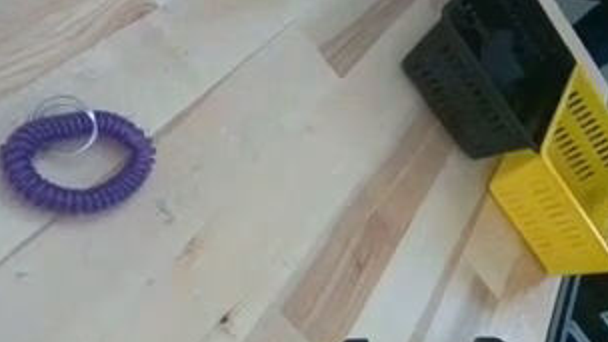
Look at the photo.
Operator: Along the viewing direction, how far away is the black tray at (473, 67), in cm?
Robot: 41.2
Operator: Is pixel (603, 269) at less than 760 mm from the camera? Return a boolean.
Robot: True
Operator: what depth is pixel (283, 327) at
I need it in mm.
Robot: 298
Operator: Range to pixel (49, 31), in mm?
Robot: 287
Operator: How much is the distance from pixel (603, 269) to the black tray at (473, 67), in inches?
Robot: 6.8
